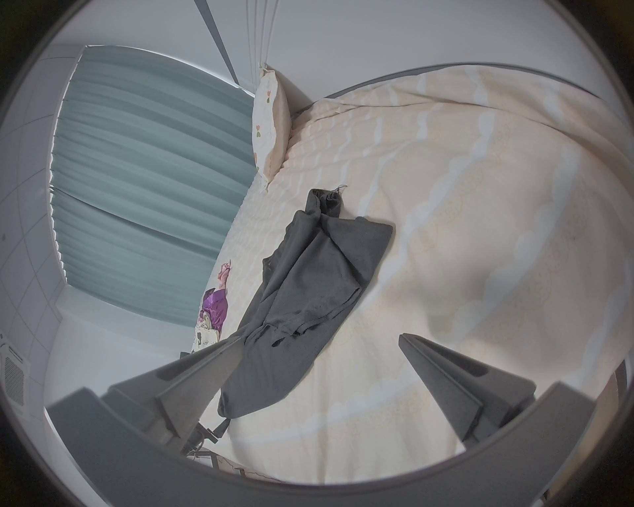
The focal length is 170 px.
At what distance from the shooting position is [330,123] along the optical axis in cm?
37.6

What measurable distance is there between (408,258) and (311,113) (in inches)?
25.11

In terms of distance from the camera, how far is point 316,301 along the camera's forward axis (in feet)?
0.567

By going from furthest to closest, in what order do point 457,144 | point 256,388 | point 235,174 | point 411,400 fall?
1. point 235,174
2. point 256,388
3. point 457,144
4. point 411,400

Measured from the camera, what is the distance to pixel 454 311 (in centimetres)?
8.7

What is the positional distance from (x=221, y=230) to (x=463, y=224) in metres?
1.914

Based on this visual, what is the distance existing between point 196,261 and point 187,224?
1.515 ft

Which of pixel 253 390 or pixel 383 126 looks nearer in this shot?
pixel 383 126

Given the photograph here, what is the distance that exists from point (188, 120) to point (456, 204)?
1785 mm

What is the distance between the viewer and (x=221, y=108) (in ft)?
3.349

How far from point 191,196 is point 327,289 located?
176.8 centimetres

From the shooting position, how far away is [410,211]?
0.434ft

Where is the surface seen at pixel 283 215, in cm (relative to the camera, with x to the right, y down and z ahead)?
(-7.4, -8.8, 37.9)

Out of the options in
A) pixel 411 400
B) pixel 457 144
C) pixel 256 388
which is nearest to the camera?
pixel 411 400

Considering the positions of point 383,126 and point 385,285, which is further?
point 383,126

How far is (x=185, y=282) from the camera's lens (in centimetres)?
179.7

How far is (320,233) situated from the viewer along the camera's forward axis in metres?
0.197

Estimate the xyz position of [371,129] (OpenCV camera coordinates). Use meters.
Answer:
(0.086, -0.195, 0.224)

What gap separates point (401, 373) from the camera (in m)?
0.099

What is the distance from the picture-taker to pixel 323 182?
0.285 m

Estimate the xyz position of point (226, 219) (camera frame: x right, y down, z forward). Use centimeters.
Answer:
(-91.7, -34.4, 160.4)

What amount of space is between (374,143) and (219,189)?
5.322ft
